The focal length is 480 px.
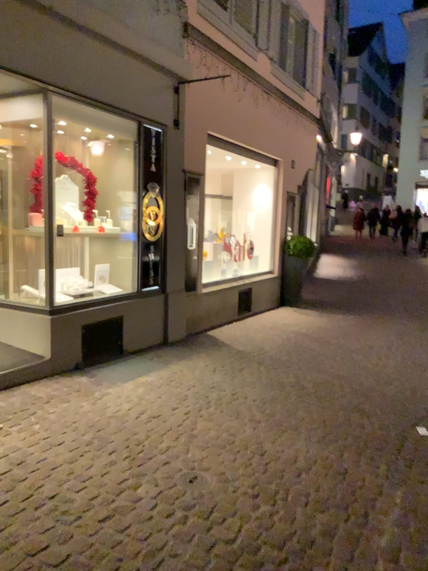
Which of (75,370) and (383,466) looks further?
(75,370)

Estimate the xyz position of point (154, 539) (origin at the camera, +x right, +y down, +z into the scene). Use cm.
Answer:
(-26, 112, 205)

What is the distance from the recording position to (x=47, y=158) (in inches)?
157

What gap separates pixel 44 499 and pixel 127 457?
58cm

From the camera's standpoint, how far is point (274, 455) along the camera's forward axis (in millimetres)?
2988

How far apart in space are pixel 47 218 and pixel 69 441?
1.98 m

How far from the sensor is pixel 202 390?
405 centimetres

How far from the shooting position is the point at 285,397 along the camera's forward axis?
13.5ft

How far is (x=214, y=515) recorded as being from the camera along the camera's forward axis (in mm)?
2273

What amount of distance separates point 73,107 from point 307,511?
3610 mm

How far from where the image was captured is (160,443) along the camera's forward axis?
9.80ft

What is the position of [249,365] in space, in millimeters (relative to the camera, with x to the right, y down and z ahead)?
(374, 886, 4887)

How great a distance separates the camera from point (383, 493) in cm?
266

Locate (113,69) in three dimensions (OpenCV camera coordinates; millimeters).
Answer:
(-946, -1999, 4543)

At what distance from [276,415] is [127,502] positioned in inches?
64.5

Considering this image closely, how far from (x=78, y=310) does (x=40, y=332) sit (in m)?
0.38

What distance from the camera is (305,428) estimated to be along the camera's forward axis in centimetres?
348

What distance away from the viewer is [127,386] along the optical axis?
3.98m

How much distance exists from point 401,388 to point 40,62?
14.5 feet
